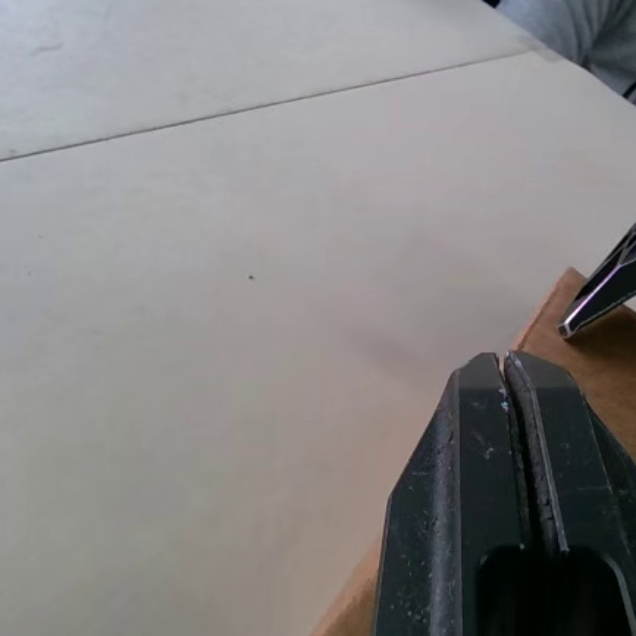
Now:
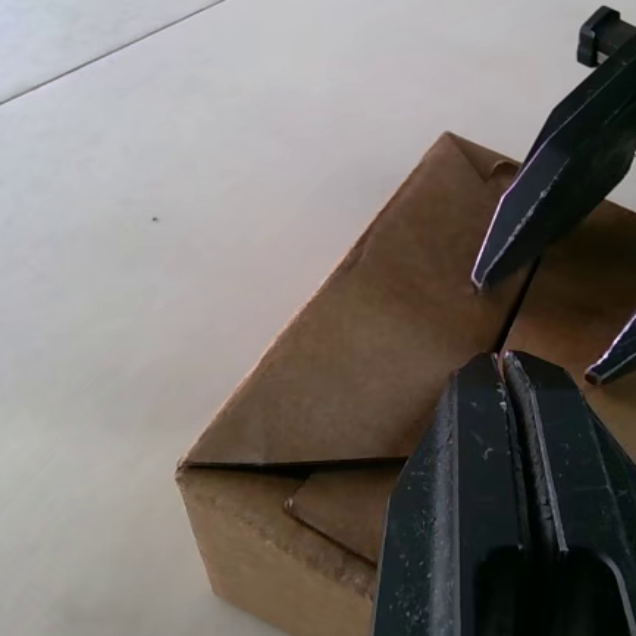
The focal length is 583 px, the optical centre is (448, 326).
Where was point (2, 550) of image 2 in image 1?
[77, 587]
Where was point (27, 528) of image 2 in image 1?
[104, 567]
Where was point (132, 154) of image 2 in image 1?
[232, 211]
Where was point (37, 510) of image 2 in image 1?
[115, 550]
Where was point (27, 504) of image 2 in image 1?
[106, 541]
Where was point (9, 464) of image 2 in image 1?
[90, 494]
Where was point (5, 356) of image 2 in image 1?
[95, 378]
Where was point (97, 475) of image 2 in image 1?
[179, 523]
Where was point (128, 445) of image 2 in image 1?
[211, 498]
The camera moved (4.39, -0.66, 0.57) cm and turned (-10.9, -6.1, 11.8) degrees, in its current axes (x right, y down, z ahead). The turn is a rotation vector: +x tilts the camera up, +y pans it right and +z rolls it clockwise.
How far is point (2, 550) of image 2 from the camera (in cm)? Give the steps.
In image 1: (77, 587)
Lens distortion: too large to triangulate
Depth by eye ≈ 11.9 cm
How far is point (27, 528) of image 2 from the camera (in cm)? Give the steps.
In image 1: (104, 567)
Lens distortion: too large to triangulate
Depth by eye ≈ 12.3 cm
